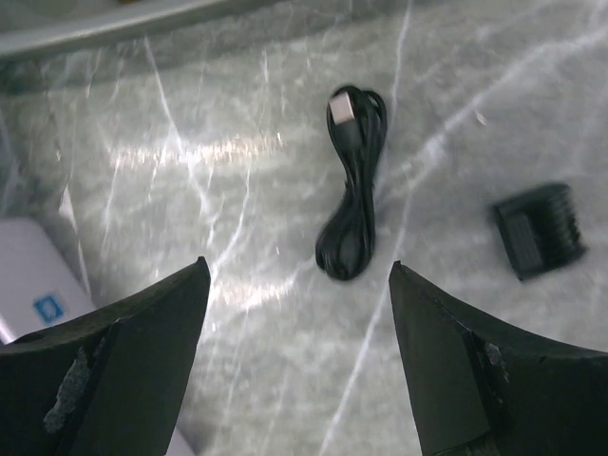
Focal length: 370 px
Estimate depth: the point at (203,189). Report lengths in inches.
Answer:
approximately 9.1in
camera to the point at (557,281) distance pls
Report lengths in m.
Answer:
approximately 0.224m
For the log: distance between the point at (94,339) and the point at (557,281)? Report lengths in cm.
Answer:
approximately 24.4cm
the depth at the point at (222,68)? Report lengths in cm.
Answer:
approximately 21.6cm
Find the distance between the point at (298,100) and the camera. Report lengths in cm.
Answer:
approximately 21.6cm
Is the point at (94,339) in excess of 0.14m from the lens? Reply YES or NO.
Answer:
NO
